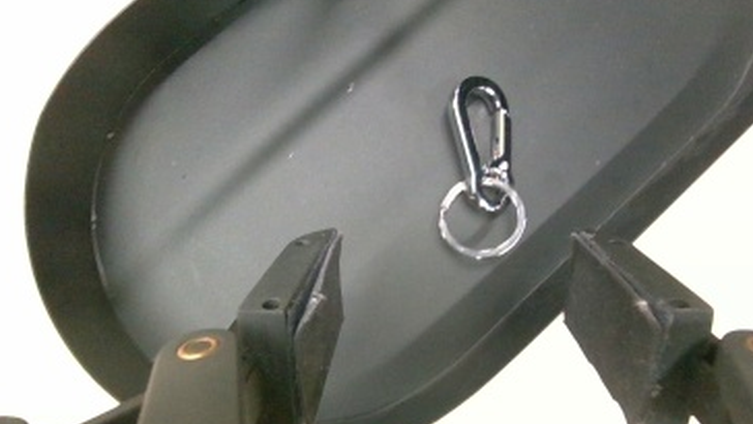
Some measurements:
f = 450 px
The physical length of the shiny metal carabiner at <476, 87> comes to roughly 0.049 m.
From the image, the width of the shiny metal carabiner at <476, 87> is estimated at 0.020 m.
